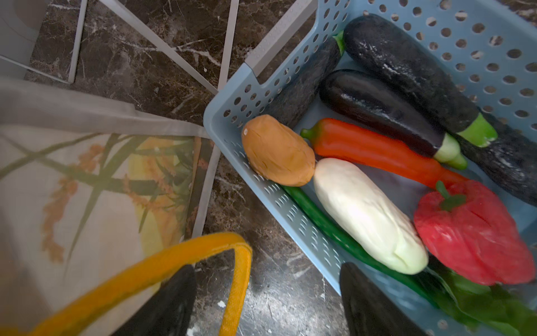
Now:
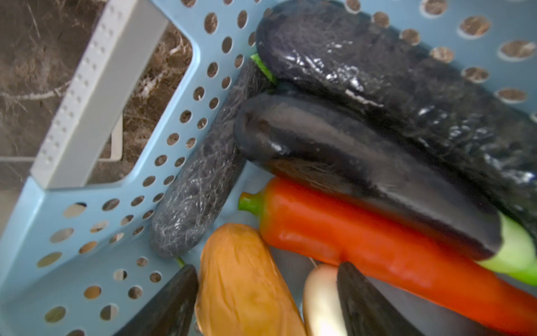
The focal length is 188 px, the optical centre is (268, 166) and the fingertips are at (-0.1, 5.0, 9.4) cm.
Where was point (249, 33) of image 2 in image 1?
[335, 23]
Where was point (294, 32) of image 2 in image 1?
[366, 31]
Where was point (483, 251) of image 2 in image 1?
[433, 149]
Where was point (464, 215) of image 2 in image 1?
[427, 132]
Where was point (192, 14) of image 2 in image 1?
[323, 7]
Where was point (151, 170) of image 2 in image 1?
[271, 86]
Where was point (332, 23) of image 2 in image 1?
[385, 30]
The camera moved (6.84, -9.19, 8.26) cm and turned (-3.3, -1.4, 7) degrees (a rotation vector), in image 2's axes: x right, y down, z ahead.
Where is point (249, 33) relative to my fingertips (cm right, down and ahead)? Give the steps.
In image 1: (335, 23)
Lens distortion: small
Corrected for the turn = (335, 23) rotated by (3.3, 1.4, -7) degrees = (324, -4)
Parallax in x = 324 - 249 = 75 px
Pixels from centre = 324 - 268 = 56 px
Depth = (focal length * move right - pixels from centre * move ahead) / parallax = (188 * 6.84 - 56 * 8.26) / 75 = (1285.92 - 462.56) / 75 = 823.36 / 75 = 11.0 cm
Right of the camera ~ -1.1 cm
Down from the camera ~ -7.3 cm
Offset = (right, down, depth) - fingertips = (-1.1, -7.3, 11.0) - (-0.1, 5.0, 9.4) = (-1.0, -12.3, 1.6) cm
Is that point where the fingertips would close? no
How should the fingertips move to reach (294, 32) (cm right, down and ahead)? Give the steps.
In image 1: (366, 31)
Lens distortion: small
Corrected for the turn = (366, 31) rotated by (3.3, 1.4, -7) degrees = (358, 0)
Parallax in x = 358 - 294 = 64 px
Pixels from centre = 358 - 268 = 90 px
Depth = (focal length * move right - pixels from centre * move ahead) / parallax = (188 * 6.84 - 90 * 8.26) / 64 = (1285.92 - 743.4) / 64 = 542.52 / 64 = 8.5 cm
Right of the camera ~ 1.2 cm
Down from the camera ~ -5.7 cm
Offset = (right, down, depth) - fingertips = (1.2, -5.7, 8.5) - (-0.1, 5.0, 9.4) = (1.3, -10.7, -0.9) cm
Is that point where the fingertips would close? no
